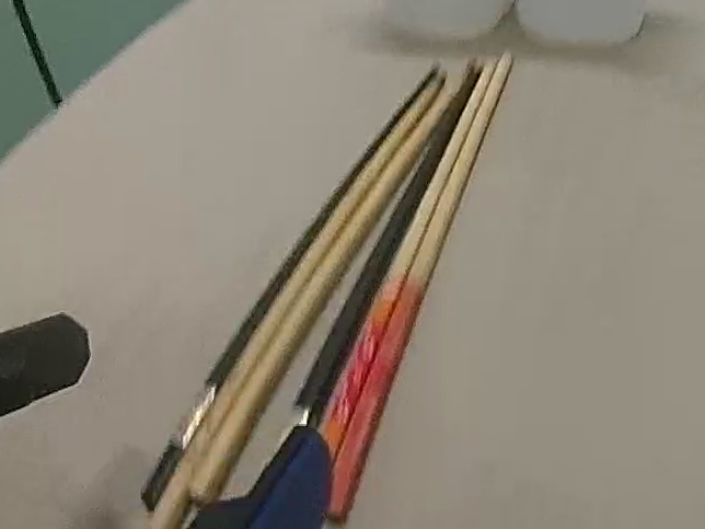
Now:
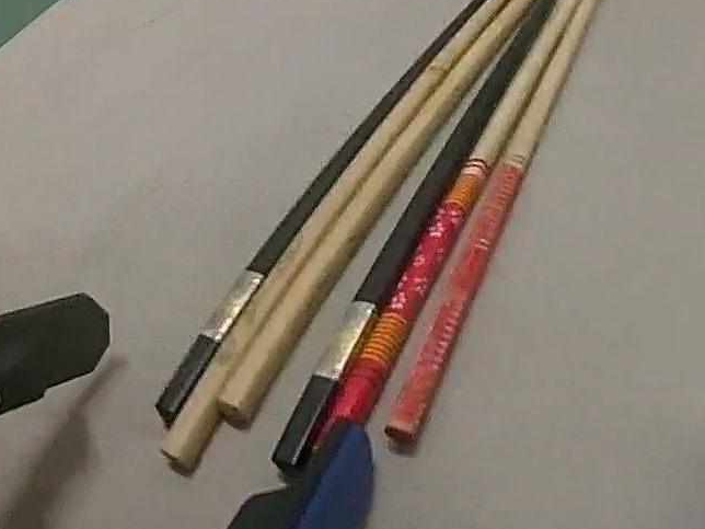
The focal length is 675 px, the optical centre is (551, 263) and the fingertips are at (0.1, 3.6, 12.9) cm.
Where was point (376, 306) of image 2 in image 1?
[310, 410]
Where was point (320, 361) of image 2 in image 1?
[265, 460]
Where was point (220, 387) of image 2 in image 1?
[189, 479]
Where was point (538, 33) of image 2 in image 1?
[445, 147]
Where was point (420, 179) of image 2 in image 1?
[344, 296]
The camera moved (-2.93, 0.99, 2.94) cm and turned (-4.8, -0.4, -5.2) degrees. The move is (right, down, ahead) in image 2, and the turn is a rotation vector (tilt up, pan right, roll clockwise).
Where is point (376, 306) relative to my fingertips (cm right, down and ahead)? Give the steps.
Match in image 1: (310, 410)
Lens distortion: too large to triangulate
Estimated depth ≈ 14.5 cm
Right of the camera = (x − centre x) × depth ÷ focal length = (376 − 551) × 14.5 ÷ 675 = -3.8 cm
Down from the camera = (y − centre y) × depth ÷ focal length = (306 − 263) × 14.5 ÷ 675 = 0.9 cm
Offset = (right, down, depth) − fingertips = (-3.8, 0.9, 14.5) − (0.1, 3.6, 12.9) = (-3.9, -2.7, 1.6) cm
Between the fingers? no
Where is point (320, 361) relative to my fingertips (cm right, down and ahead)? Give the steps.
Match in image 1: (265, 460)
Lens distortion: too large to triangulate
Estimated depth ≈ 13.6 cm
Right of the camera ≈ -4.9 cm
Down from the camera ≈ 2.1 cm
Offset = (right, down, depth) − fingertips = (-4.9, 2.1, 13.6) − (0.1, 3.6, 12.9) = (-5.0, -1.5, 0.7) cm
Between the fingers? no
